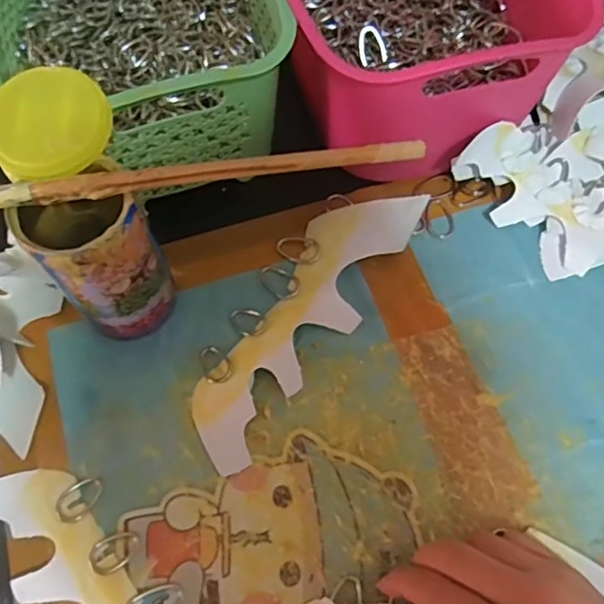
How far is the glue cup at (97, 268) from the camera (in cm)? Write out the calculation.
Opposite edges: (35, 206), (150, 333)
Physical size ~ 10.5 cm
Size in pixels = sqrt((150 - 35)**2 + (333 - 206)**2) = 171 px
Focal length ~ 580 px
Depth = focal length * physical size / size in pixels = 580 * 10.5 / 171 = 35.6 cm
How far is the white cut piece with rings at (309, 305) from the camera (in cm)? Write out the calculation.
Opposite edges: (417, 195), (224, 477)
Physical size ~ 23.0 cm
Size in pixels = sqrt((417 - 224)**2 + (477 - 195)**2) = 342 px
Depth = focal length * physical size / size in pixels = 580 * 23.0 / 342 = 39.0 cm
